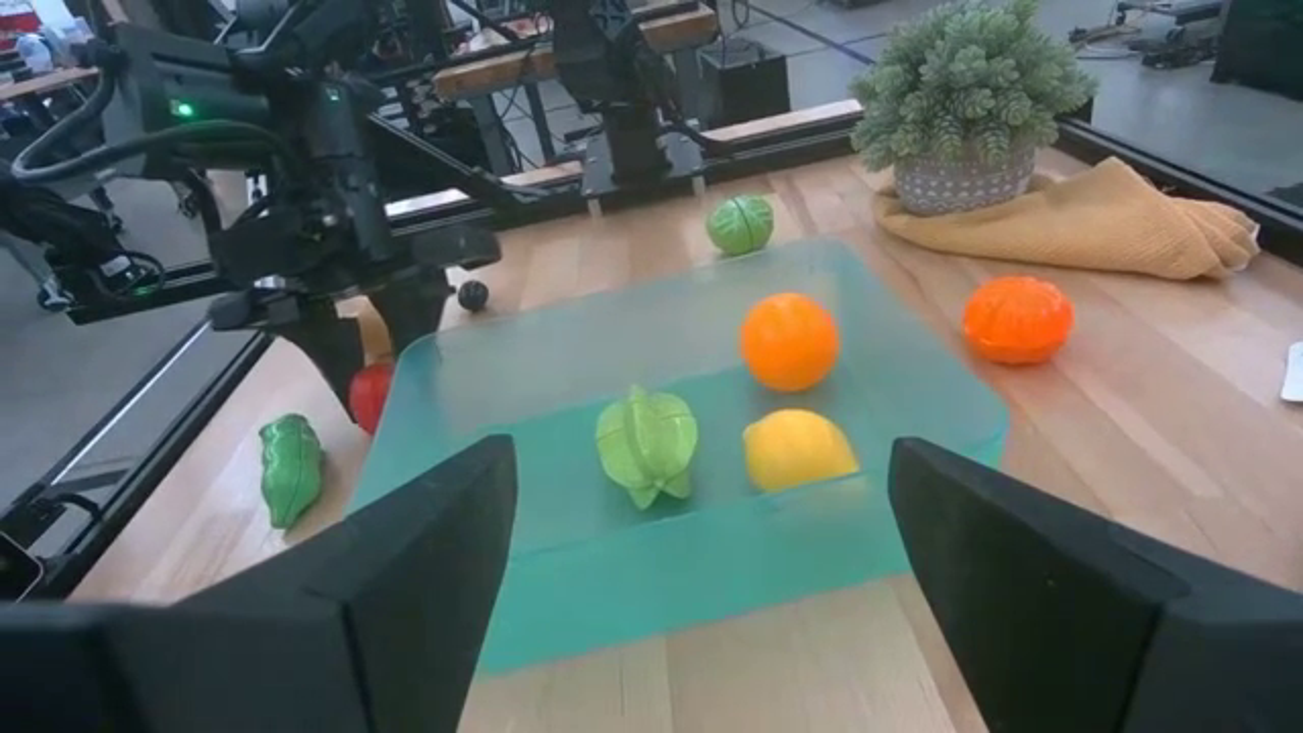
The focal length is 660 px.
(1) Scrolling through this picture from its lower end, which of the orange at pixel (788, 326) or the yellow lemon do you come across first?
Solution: The yellow lemon.
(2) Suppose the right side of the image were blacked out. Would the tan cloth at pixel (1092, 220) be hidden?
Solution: Yes.
